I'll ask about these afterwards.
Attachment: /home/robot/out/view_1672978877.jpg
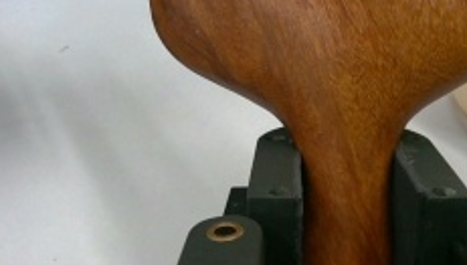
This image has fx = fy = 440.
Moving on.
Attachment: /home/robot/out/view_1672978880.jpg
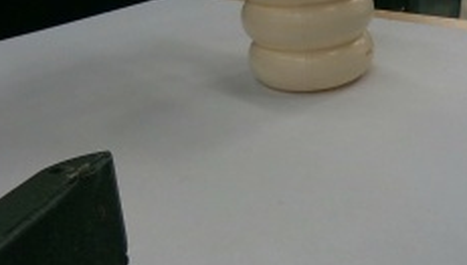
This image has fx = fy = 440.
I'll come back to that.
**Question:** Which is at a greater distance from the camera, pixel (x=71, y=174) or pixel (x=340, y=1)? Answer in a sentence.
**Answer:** Of pixel (x=71, y=174) and pixel (x=340, y=1), the one sitting further away is pixel (x=340, y=1).

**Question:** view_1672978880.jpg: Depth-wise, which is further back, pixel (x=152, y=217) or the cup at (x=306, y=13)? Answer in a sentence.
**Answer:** Of pixel (x=152, y=217) and the cup at (x=306, y=13), the one with the larger depth is the cup at (x=306, y=13).

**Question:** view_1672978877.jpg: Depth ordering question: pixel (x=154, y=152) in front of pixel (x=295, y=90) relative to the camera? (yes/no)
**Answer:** No.

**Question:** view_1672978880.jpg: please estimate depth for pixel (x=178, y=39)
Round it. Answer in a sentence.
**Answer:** Measured from the camera, pixel (x=178, y=39) is 21 in away.

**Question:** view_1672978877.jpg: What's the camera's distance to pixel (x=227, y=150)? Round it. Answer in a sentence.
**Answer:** Relative to the camera, pixel (x=227, y=150) sits at a depth of 10 in.

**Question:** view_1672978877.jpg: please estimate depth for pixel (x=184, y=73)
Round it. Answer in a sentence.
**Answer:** The estimated depth of pixel (x=184, y=73) from the camera is 13 in.

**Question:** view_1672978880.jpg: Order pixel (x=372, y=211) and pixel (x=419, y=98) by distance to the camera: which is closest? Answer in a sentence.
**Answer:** Of pixel (x=372, y=211) and pixel (x=419, y=98), the shallower in depth is pixel (x=372, y=211).

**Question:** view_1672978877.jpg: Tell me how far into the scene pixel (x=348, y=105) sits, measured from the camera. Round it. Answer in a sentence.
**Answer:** The z-distance from the camera to pixel (x=348, y=105) is 4 in.

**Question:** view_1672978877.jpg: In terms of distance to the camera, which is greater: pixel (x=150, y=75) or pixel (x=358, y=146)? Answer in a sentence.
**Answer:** Of pixel (x=150, y=75) and pixel (x=358, y=146), the one with the larger depth is pixel (x=150, y=75).

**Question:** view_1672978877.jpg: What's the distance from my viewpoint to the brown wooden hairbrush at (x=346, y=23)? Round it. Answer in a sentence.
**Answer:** The estimated depth of the brown wooden hairbrush at (x=346, y=23) from the camera is 4 in.

